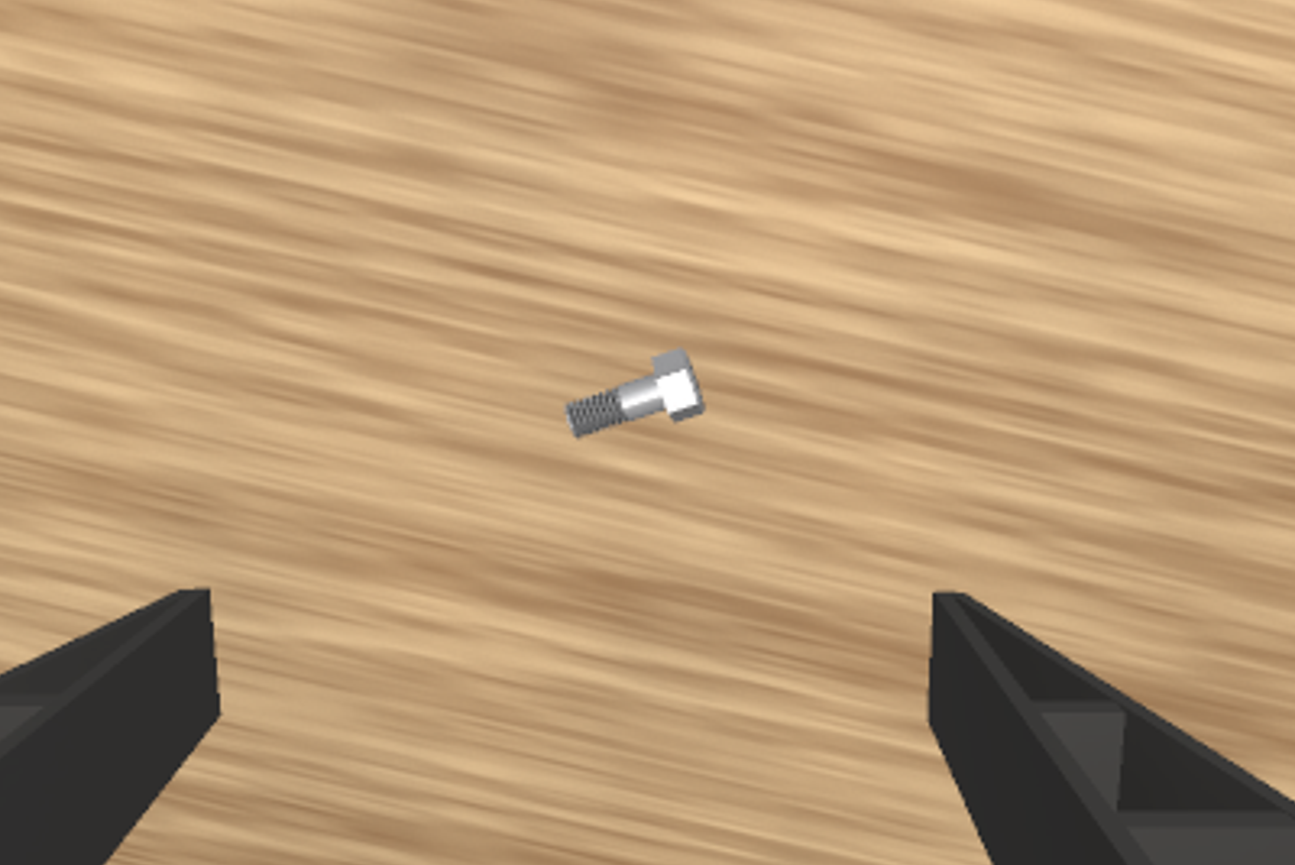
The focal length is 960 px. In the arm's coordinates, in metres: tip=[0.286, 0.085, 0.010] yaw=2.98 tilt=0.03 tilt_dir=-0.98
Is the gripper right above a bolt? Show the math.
Bolt: at (642, 396)
Going straight down, the gripper lands at: (631, 419)
Error right in the image ≈ 0.004 m
Error up in the image ≈ 0.007 m
Image right, in the arm's axes = (cos(yaw), sin(yaw)) = (cos(2.98), sin(2.98)) = (-0.987, 0.161)
Image up, in the arm's axes = (-sin(yaw), cos(yaw)) = (-0.161, -0.987)
Move = error right · image right + error up · image up = 0.004 · (-0.987, 0.161) + 0.007 · (-0.161, -0.987) = (-0.005, -0.006) m
Goal = tip + move = (0.286, 0.085) + (-0.005, -0.006) = (0.281, 0.079) m
Distance to move = √((-0.005)² + (-0.006)²) = 0.008 m
Lined up (within 0.02 m)? 0.008 < 0.02, so yes
